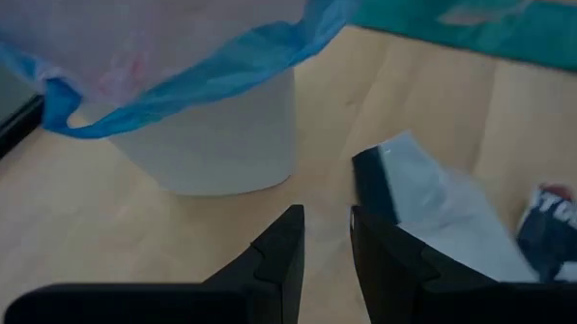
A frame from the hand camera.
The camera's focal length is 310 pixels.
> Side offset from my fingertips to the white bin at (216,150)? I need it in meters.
It comes to 0.07 meters left.
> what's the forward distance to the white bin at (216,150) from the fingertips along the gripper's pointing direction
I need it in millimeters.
120 millimeters from the fingertips.
